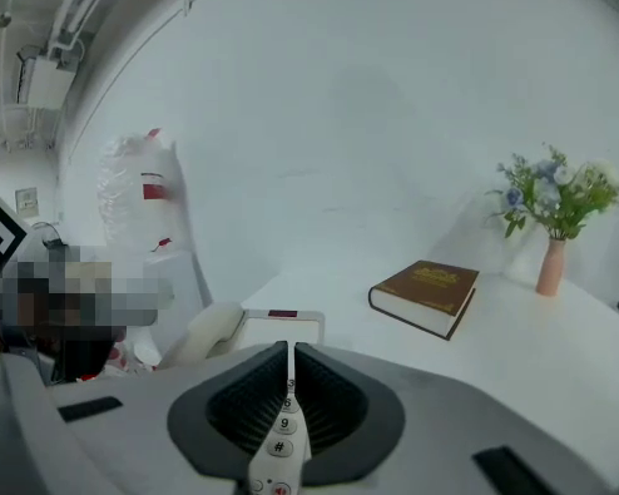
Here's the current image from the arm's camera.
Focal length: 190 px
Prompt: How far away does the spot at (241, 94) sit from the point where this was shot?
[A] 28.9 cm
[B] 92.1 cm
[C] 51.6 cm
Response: [C] 51.6 cm

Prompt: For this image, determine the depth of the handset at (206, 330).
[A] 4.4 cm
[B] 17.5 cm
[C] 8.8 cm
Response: [B] 17.5 cm

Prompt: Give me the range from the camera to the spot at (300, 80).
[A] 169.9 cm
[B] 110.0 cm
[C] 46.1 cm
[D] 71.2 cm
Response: [C] 46.1 cm

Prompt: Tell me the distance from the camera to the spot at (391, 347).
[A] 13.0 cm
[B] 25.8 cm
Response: [B] 25.8 cm

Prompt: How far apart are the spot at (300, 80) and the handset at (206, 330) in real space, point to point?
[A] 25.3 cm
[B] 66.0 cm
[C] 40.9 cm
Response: [B] 66.0 cm

